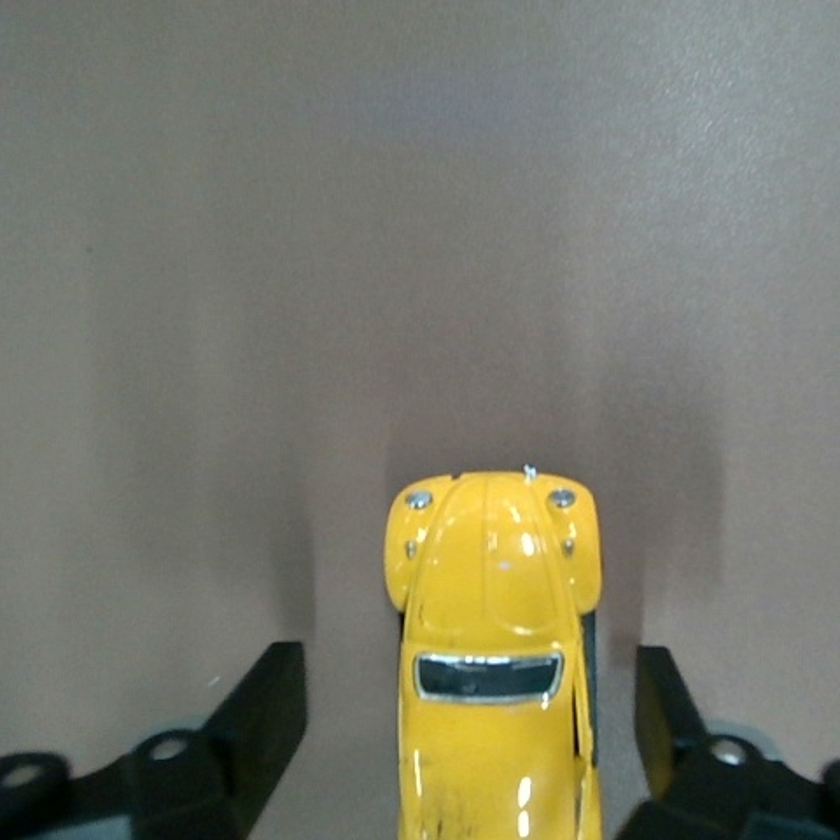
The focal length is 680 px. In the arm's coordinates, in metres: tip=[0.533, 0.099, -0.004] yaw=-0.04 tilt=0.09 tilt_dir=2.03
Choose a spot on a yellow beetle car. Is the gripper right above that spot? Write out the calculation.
Yellow beetle car: pixel (490, 646)
Going straight down, the gripper lands at: (476, 669)
Gap right in the picture: about 0.006 m
Gap up in the picture: about 0.018 m
Picture right, in the arm's axes = (cos(yaw), sin(yaw)) = (cos(-0.04), sin(-0.04)) = (0.999, -0.040)
Picture up, in the arm's axes = (-sin(yaw), cos(yaw)) = (0.040, 0.999)
Move = gap right * picture right + gap up * picture up = 0.006 * (0.999, -0.040) + 0.018 * (0.040, 0.999) = (0.007, 0.018) m
Goal = tip + move = (0.533, 0.099) + (0.007, 0.018) = (0.540, 0.117) m
Distance to move = sqrt(0.007^2 + 0.018^2) = 0.019 m
Lined up (within 0.02 m)? 0.019 < 0.02, so yes
